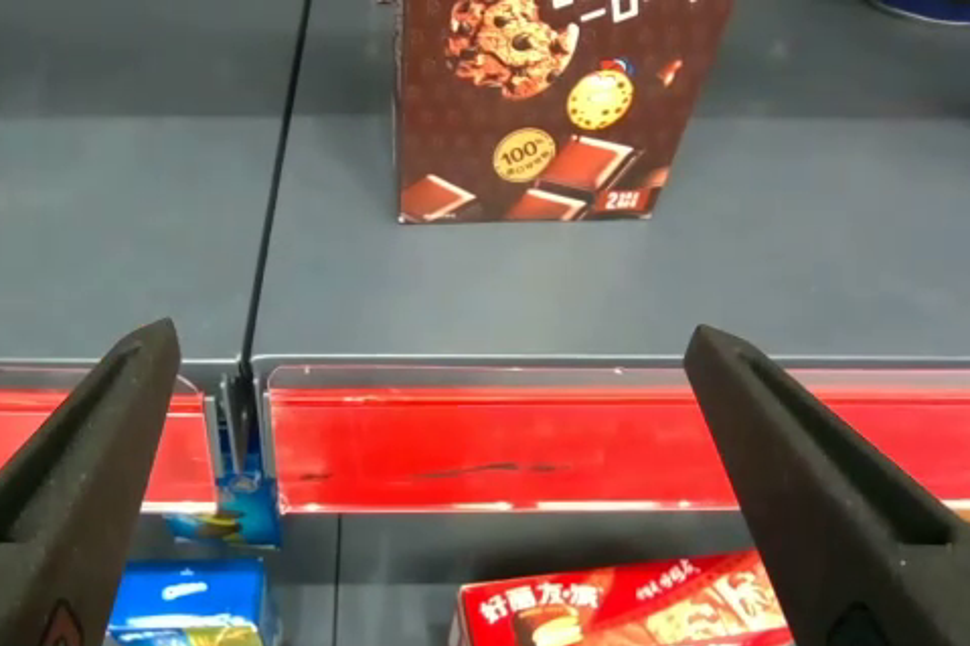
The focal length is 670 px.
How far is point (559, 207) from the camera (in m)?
0.23
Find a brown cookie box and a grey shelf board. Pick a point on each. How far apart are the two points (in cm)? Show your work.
Brown cookie box: at (547, 84), depth ≈ 19.6 cm
Grey shelf board: at (835, 241), depth ≈ 23.0 cm
Gap across the image ≈ 11.6 cm
Depth gap = 23.0 - 19.6 = 3.4 cm
Total distance = sqrt(gap across the image^2 + depth gap^2) = sqrt(11.6^2 + 3.4^2) = 12.1 cm
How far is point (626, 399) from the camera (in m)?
0.19
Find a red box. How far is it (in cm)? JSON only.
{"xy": [566, 636], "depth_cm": 43.8}
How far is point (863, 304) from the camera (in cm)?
21.1
